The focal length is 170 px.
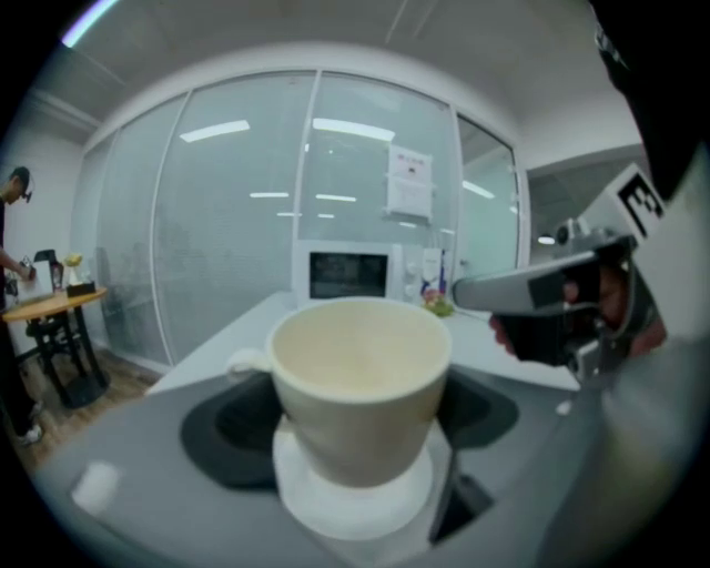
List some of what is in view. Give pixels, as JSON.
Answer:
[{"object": "cup", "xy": [362, 377]}]

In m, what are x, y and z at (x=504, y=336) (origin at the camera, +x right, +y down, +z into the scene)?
(0.131, 0.046, 0.117)

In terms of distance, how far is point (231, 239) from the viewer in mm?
799

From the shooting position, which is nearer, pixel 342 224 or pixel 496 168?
pixel 342 224

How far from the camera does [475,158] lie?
47.68 inches

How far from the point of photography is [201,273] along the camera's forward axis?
79.2cm

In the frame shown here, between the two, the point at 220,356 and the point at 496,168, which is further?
the point at 496,168

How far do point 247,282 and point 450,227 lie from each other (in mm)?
1350

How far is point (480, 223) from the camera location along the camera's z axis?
1.397 m

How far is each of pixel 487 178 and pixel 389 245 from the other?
5.131 ft

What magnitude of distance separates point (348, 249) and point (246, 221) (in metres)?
0.686

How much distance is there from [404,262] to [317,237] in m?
0.546

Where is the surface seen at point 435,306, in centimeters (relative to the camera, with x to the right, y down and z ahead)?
(29.6, 8.3, 59.2)

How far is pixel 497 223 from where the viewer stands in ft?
4.072

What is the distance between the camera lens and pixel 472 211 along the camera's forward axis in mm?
1450

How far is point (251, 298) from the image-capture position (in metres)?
0.875

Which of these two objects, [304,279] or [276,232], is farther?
[276,232]

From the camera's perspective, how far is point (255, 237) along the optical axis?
82.6cm
